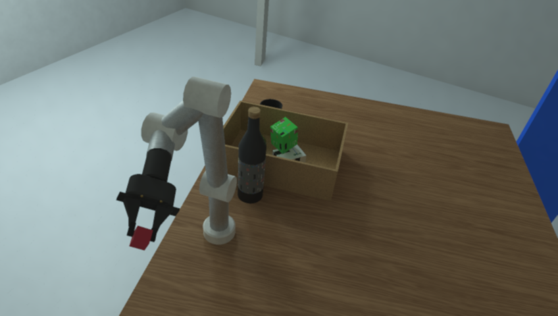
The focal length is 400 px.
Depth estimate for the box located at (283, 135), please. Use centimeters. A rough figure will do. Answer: 121 centimetres
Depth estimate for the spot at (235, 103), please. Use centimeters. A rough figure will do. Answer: 291 centimetres
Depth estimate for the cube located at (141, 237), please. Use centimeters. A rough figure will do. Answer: 64 centimetres
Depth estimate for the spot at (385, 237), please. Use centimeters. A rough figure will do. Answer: 111 centimetres
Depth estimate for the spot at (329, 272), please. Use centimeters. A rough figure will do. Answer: 100 centimetres
